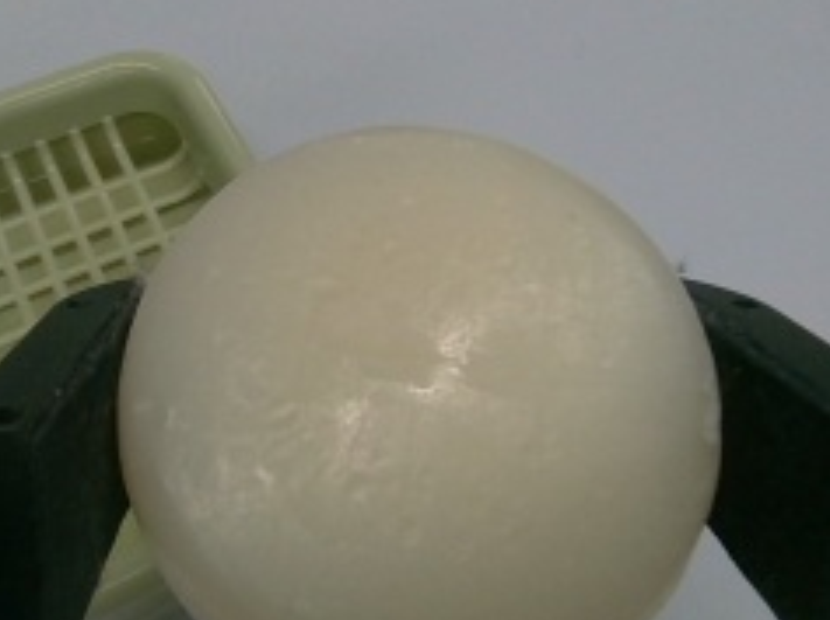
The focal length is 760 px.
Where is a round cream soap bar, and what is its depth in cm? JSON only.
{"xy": [418, 408], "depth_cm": 6.5}
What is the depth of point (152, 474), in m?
0.069
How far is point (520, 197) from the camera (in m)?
0.076
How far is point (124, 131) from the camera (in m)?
0.195
